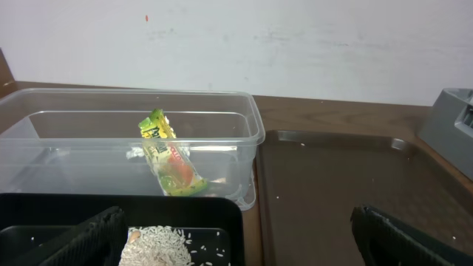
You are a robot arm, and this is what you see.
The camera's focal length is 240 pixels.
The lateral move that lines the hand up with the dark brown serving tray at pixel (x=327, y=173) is 0.137 meters to the right.
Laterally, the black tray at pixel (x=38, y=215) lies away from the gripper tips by 0.216 meters to the left.
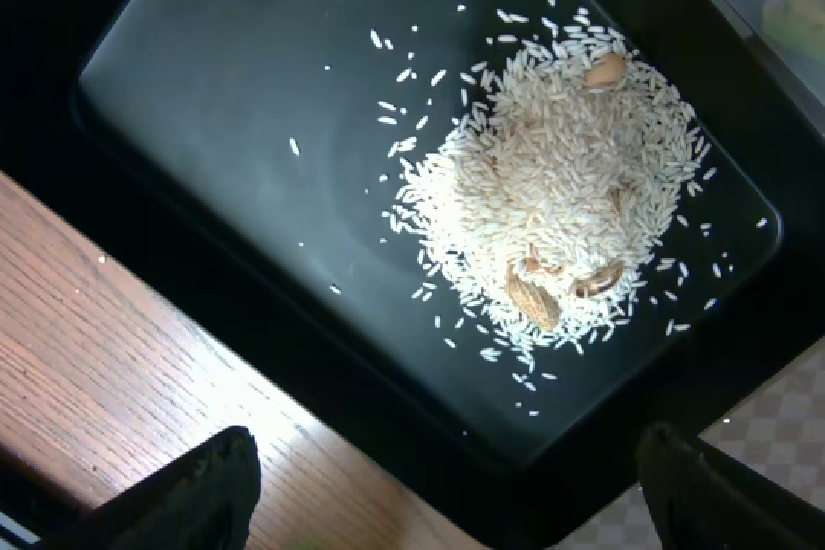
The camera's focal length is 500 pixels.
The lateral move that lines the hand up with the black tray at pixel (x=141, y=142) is 0.119 meters to the left.
